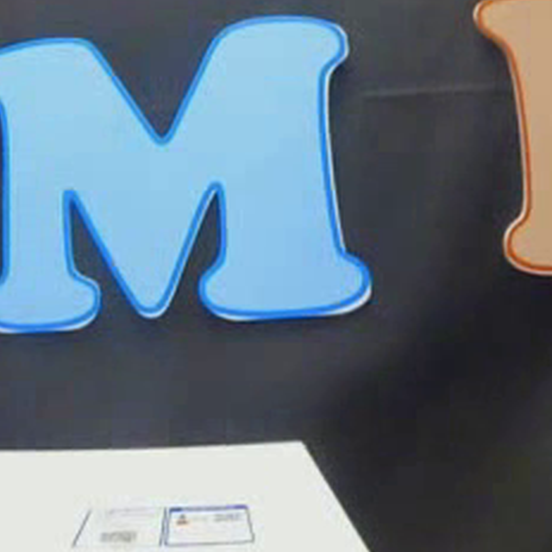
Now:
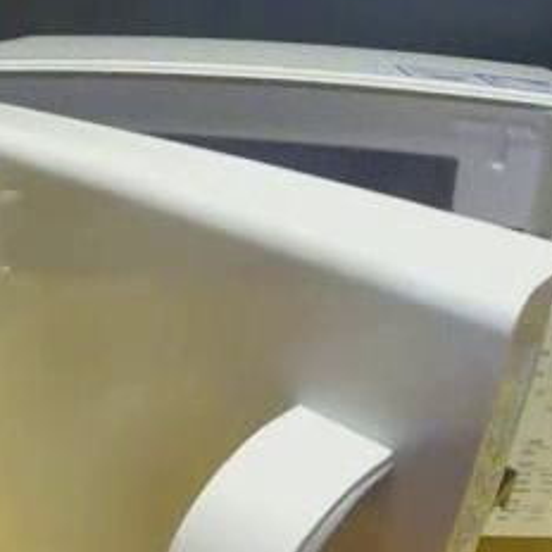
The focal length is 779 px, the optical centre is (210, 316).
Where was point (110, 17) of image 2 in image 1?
out of view
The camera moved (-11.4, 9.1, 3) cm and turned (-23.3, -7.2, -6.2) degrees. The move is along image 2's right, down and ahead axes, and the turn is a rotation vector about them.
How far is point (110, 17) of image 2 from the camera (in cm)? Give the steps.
Same point in image 1: out of view, so can't triangulate
Depth: about 66.7 cm
